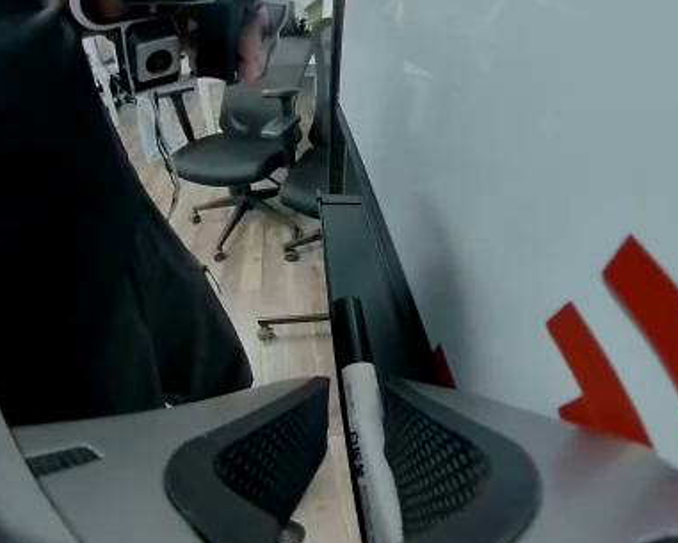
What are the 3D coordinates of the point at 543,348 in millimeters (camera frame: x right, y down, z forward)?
(53, 21, 58)

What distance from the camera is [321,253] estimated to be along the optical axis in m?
1.35

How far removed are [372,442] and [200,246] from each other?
57.30 inches

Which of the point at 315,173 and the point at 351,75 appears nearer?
the point at 351,75

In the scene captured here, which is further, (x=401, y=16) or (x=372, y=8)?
(x=372, y=8)

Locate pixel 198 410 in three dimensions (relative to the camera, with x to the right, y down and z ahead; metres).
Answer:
(-0.042, 0.042, 0.073)

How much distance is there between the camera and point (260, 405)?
0.08 meters

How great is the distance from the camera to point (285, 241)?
1.40 m

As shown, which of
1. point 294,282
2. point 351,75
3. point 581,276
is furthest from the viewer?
point 294,282

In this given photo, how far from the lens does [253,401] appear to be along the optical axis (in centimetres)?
8.4

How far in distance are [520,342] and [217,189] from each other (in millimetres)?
1854

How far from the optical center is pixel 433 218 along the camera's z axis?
0.12 metres

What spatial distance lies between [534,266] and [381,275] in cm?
11.8

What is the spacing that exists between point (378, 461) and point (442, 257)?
9.3cm

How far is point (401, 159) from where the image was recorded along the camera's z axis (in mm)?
158

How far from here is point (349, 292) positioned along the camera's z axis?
6.64 inches

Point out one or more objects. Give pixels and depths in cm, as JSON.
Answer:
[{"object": "whiteboard marker", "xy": [362, 421], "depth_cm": 10.9}, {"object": "dark tray ledge", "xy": [360, 266], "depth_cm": 18.3}]

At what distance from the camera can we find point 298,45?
1046mm
